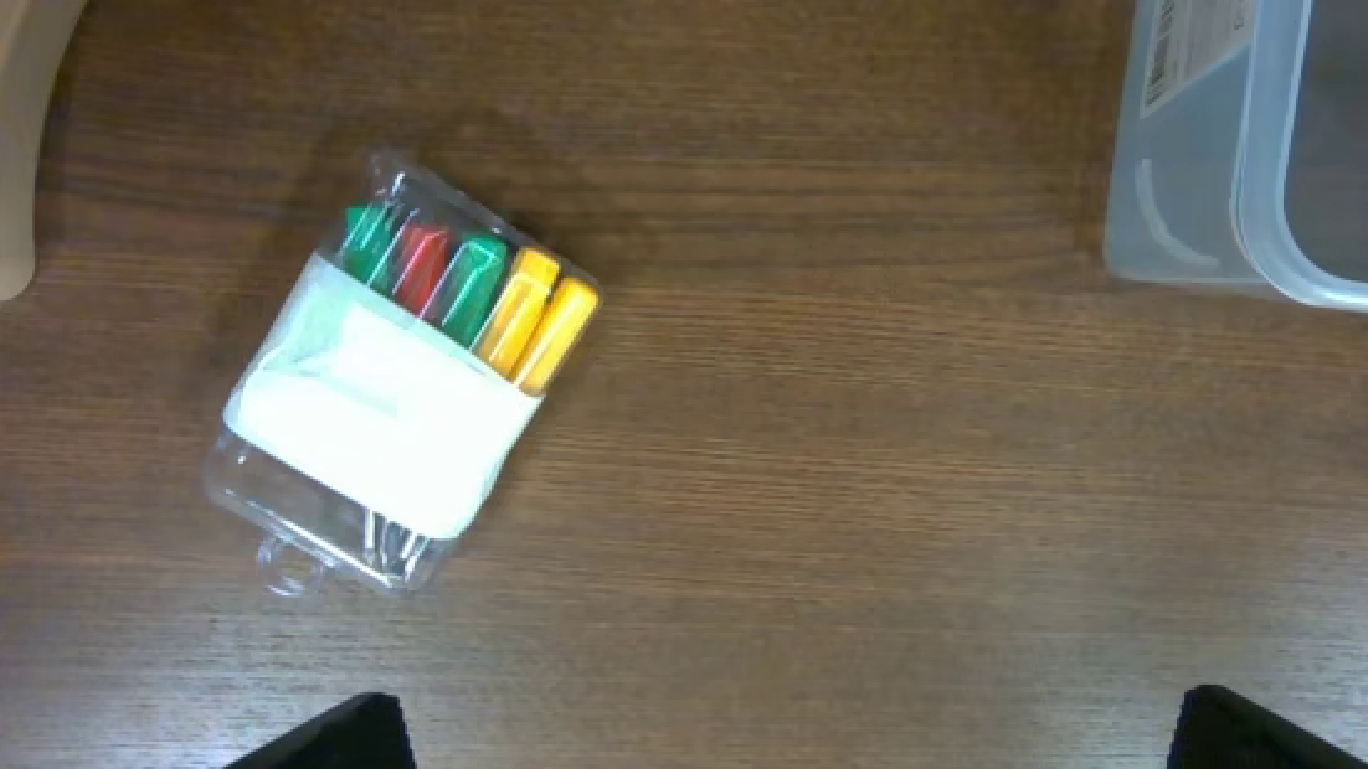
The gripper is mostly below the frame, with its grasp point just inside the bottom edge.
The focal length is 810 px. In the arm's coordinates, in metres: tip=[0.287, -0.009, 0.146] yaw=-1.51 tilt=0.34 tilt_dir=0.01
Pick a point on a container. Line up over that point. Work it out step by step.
Container: pixel (433, 321)
Where the gripper would land: (785, 500)
Offset right in the picture ≈ -0.097 m
Offset up in the picture ≈ 0.053 m
Picture right, in the arm's axes = (cos(yaw), sin(yaw)) = (cos(-1.51), sin(-1.51)) = (0.061, -0.998)
Picture up, in the arm's axes = (-sin(yaw), cos(yaw)) = (0.998, 0.061)
Move = offset right × picture right + offset up × picture up = -0.097 × (0.061, -0.998) + 0.053 × (0.998, 0.061) = (0.047, 0.100) m
Goal = tip + move = (0.287, -0.009) + (0.047, 0.100) = (0.334, 0.091) m
Length of the move = √(0.047² + 0.100²) = 0.110 m
Lined up before moving (within 0.02 m)? 0.110 ≥ 0.02, so no
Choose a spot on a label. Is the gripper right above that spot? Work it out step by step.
Label: pixel (1183, 40)
Where the gripper would land: (785, 500)
Offset right in the picture ≈ 0.102 m
Offset up in the picture ≈ 0.126 m
Picture right, in the arm's axes = (cos(yaw), sin(yaw)) = (cos(-1.51), sin(-1.51)) = (0.061, -0.998)
Picture up, in the arm's axes = (-sin(yaw), cos(yaw)) = (0.998, 0.061)
Move = offset right × picture right + offset up × picture up = 0.102 × (0.061, -0.998) + 0.126 × (0.998, 0.061) = (0.132, -0.094) m
Goal = tip + move = (0.287, -0.009) + (0.132, -0.094) = (0.419, -0.103) m
Length of the move = √(0.132² + (-0.094)²) = 0.162 m
Lined up (within 0.02 m)? 0.162 ≥ 0.02, so no
